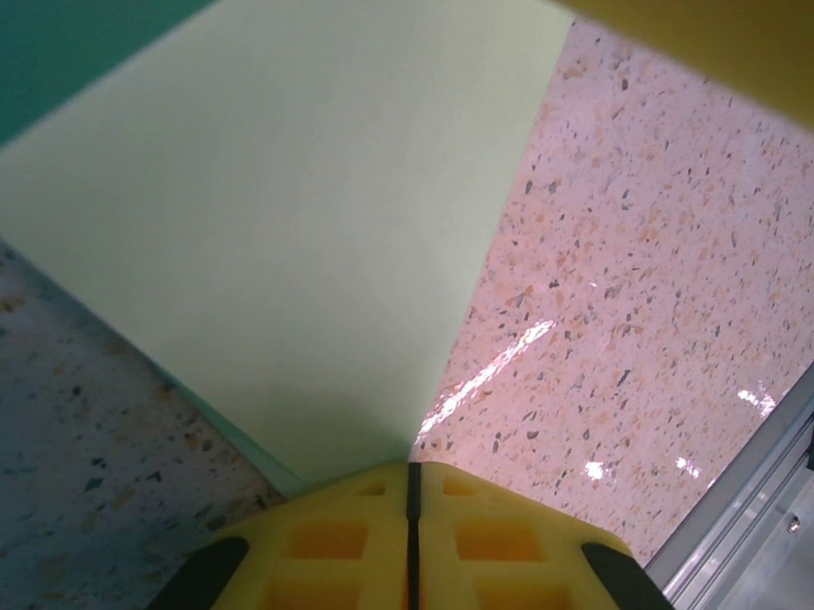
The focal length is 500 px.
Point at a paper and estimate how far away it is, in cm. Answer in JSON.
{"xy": [293, 216], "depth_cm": 6.7}
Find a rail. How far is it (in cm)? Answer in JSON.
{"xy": [751, 508], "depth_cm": 23.8}
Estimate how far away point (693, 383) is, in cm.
15.7
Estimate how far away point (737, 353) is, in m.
0.170
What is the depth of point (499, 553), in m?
0.070
